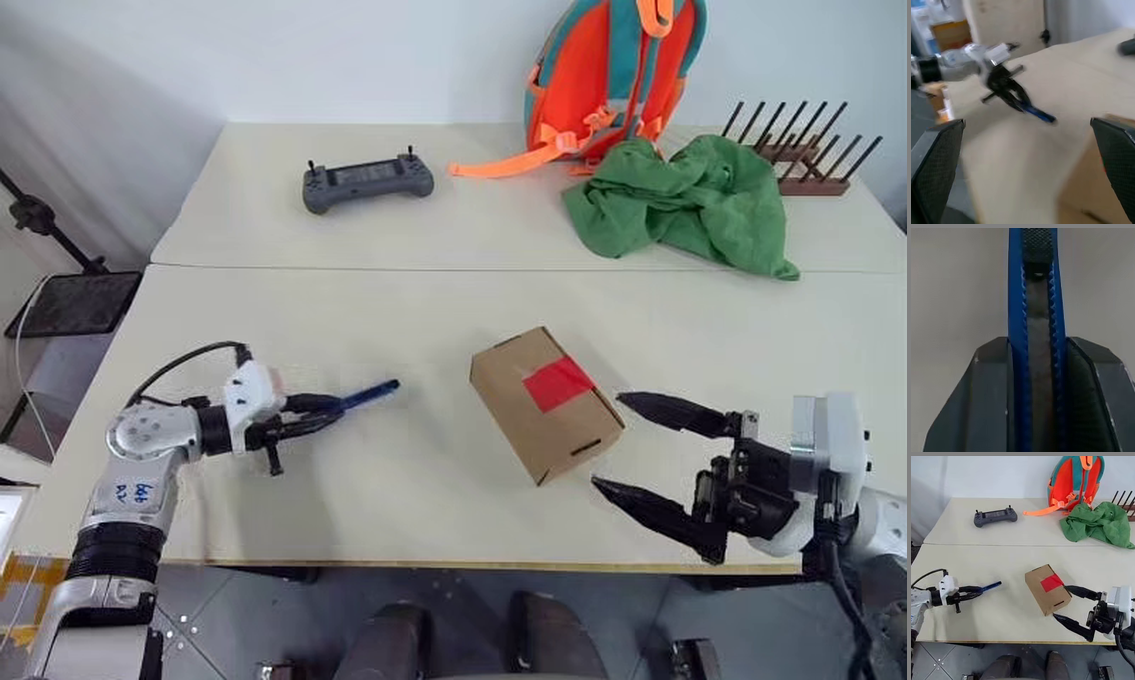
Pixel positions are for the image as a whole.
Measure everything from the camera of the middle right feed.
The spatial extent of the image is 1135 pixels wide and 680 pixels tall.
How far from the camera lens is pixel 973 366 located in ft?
0.248

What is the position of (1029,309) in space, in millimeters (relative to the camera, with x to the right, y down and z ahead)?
(2, -8, 95)

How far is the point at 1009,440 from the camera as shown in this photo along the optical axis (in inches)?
2.45

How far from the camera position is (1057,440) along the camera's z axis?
79 millimetres

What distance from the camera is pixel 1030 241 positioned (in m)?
0.107

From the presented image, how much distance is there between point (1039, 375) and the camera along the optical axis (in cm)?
8.5

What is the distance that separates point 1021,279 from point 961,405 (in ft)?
0.142

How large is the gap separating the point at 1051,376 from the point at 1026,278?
0.029 meters

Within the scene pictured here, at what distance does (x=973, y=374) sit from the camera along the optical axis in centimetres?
7.3

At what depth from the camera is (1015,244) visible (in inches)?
4.22

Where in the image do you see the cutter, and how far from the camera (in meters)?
(1034, 314), 0.094 meters

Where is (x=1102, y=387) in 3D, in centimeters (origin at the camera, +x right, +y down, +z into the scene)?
(1.4, 0.8, 7.0)

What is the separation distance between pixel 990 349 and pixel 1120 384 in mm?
29

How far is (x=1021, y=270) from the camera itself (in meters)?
0.101
